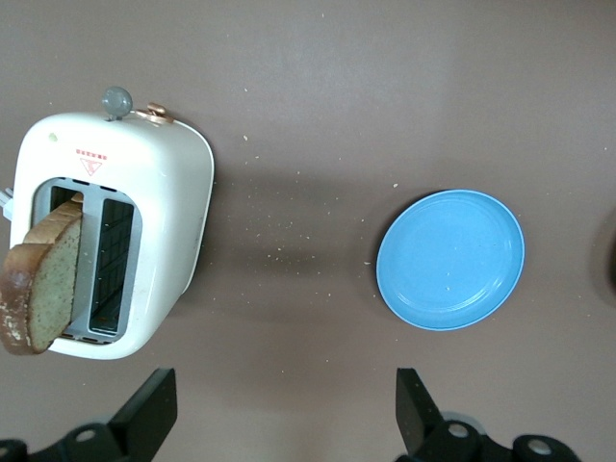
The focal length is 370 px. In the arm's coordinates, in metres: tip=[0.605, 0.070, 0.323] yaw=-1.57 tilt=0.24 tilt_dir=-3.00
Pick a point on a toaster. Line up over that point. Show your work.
Toaster: at (140, 166)
Spot straight below the gripper: (293, 202)
Error right in the image: about -0.120 m
Error up in the image: about 0.072 m
Image right, in the arm's axes = (cos(yaw), sin(yaw)) = (cos(-1.57), sin(-1.57)) = (0.001, -1.000)
Image up, in the arm's axes = (-sin(yaw), cos(yaw)) = (1.000, 0.001)
Move = error right * image right + error up * image up = -0.120 * (0.001, -1.000) + 0.072 * (1.000, 0.001) = (0.072, 0.120) m
Target = tip + move = (0.605, 0.070) + (0.072, 0.120) = (0.677, 0.190) m
Length of the move = sqrt(0.072^2 + 0.120^2) = 0.140 m
Lined up already (within 0.02 m)? 0.140 >= 0.02, so no
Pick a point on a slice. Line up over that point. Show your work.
Slice: at (39, 269)
Spot straight below the gripper: (293, 202)
Error right in the image: about -0.178 m
Error up in the image: about 0.009 m (as if seen from straight overhead; perspective puts the point's pixel below the landing spot)
Image right, in the arm's axes = (cos(yaw), sin(yaw)) = (cos(-1.57), sin(-1.57)) = (0.001, -1.000)
Image up, in the arm's axes = (-sin(yaw), cos(yaw)) = (1.000, 0.001)
Move = error right * image right + error up * image up = -0.178 * (0.001, -1.000) + 0.009 * (1.000, 0.001) = (0.009, 0.178) m
Target = tip + move = (0.605, 0.070) + (0.009, 0.178) = (0.614, 0.248) m
Length of the move = sqrt(0.009^2 + 0.178^2) = 0.178 m
Lined up already (within 0.02 m)? 0.178 >= 0.02, so no
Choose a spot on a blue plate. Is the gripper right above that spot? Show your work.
Blue plate: at (449, 262)
Spot straight below the gripper: (293, 202)
Error right in the image: about 0.211 m
Error up in the image: about -0.089 m
Image right, in the arm's axes = (cos(yaw), sin(yaw)) = (cos(-1.57), sin(-1.57)) = (0.001, -1.000)
Image up, in the arm's axes = (-sin(yaw), cos(yaw)) = (1.000, 0.001)
Move = error right * image right + error up * image up = 0.211 * (0.001, -1.000) + (-0.089) * (1.000, 0.001) = (-0.089, -0.211) m
Target = tip + move = (0.605, 0.070) + (-0.089, -0.211) = (0.516, -0.141) m
Length of the move = sqrt((-0.089)^2 + (-0.211)^2) = 0.229 m
Lined up (within 0.02 m)? 0.229 >= 0.02, so no
